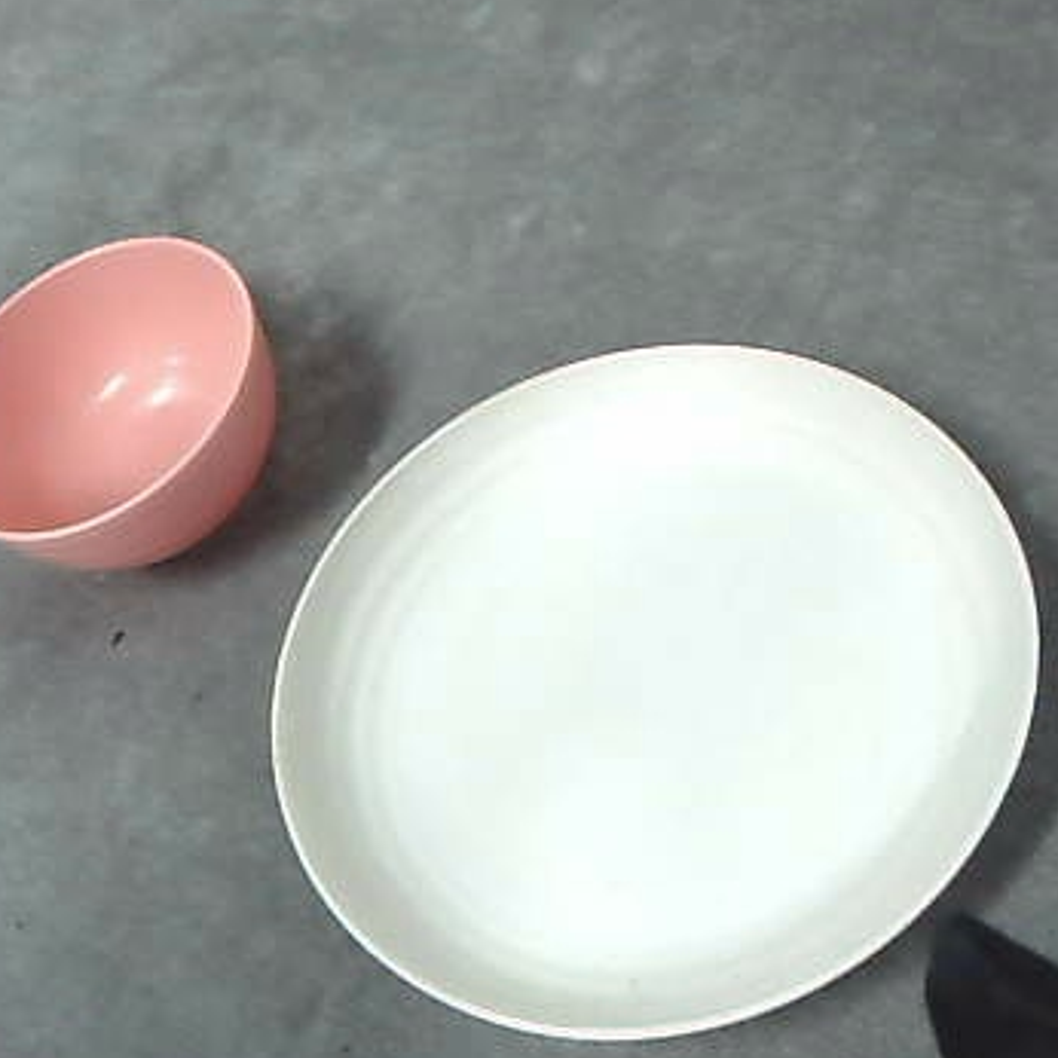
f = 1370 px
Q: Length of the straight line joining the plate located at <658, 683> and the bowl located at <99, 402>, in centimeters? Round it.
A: Around 24 centimeters, point to point.
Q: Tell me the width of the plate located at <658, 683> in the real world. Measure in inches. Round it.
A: About 8 inches.
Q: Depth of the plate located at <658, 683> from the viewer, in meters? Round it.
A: Close to 0.38 meters.
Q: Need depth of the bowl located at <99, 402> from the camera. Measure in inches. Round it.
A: 20 inches or so.
